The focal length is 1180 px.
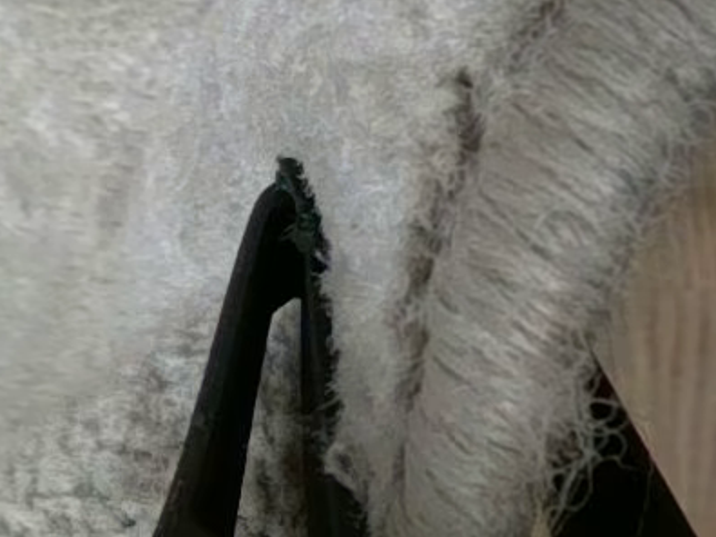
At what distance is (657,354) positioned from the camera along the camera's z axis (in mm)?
342

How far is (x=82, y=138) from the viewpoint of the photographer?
331 millimetres

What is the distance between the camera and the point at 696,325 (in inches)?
13.02

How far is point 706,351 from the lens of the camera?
336 millimetres

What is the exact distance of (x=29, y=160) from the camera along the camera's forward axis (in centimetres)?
34.5
